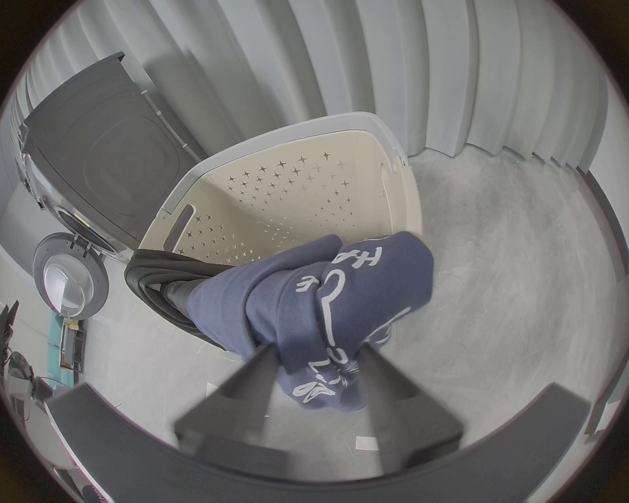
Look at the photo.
> Give me the depth of point [207, 380].
a) 28 cm
b) 42 cm
c) 62 cm
d) 19 cm
b
> how far away is point [448, 120] from point [364, 135]
a) 34 cm
b) 19 cm
c) 62 cm
c
> Along the viewing direction, how far away is point [449, 342]?
a) 30 cm
b) 59 cm
c) 16 cm
d) 113 cm
a
> Pick the nearer of point [448, 120] and point [324, 182].
a) point [448, 120]
b) point [324, 182]
b
> which one is more distant point [310, 207] or point [364, 135]
a) point [310, 207]
b) point [364, 135]
a
